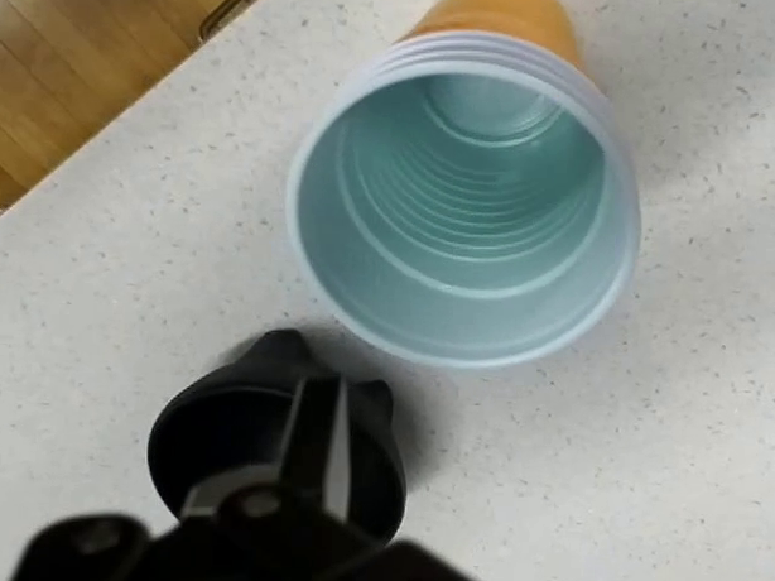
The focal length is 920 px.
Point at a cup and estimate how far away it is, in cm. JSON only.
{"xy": [466, 227], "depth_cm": 31.0}
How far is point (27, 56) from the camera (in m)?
1.363
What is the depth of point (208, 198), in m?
0.414
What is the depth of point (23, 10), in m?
1.320
